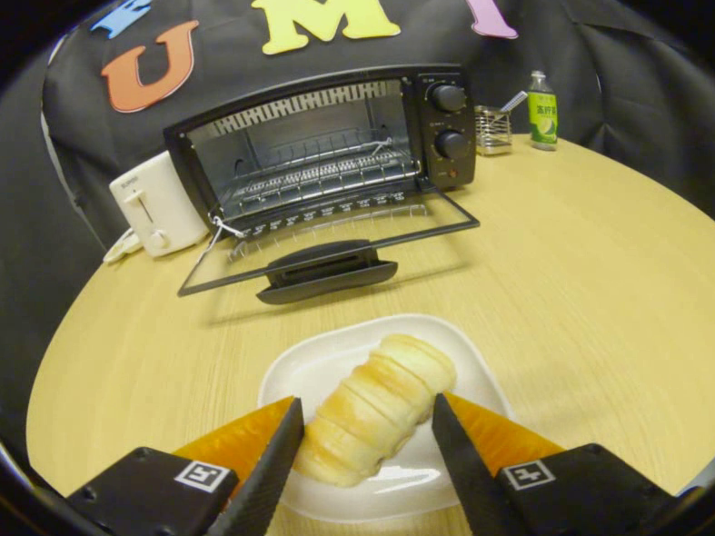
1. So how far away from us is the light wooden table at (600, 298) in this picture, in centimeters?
16.7
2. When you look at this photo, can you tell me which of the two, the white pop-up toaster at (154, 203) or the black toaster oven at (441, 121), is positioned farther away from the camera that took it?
white pop-up toaster
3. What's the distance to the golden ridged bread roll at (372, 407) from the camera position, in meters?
0.121
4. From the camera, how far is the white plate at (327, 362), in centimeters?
17.8
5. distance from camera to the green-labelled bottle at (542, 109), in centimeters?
38.0
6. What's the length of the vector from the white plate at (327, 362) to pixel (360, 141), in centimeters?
43.5
